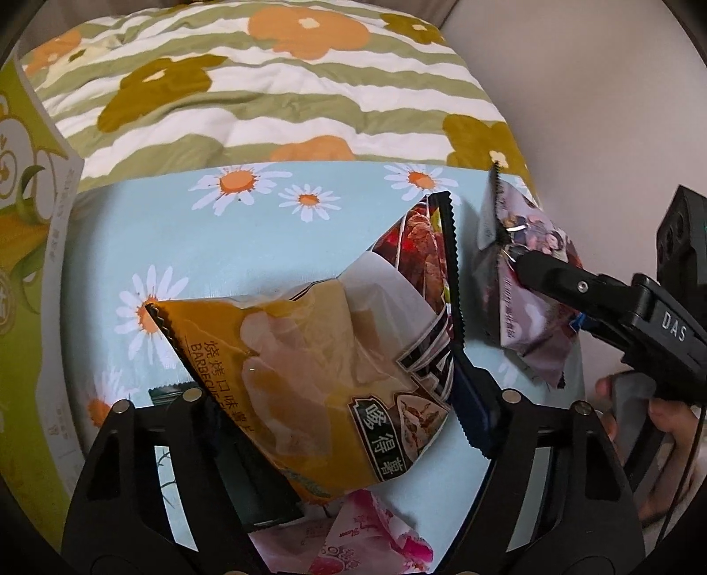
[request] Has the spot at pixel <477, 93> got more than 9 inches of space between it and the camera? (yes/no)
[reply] yes
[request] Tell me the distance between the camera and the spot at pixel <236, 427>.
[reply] 2.8 inches
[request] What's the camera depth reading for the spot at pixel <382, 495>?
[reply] 4.6 inches
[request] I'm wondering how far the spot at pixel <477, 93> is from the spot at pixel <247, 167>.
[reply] 26.6 inches
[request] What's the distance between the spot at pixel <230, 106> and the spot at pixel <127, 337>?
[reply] 15.4 inches
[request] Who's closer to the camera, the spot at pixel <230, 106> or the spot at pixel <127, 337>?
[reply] the spot at pixel <127, 337>
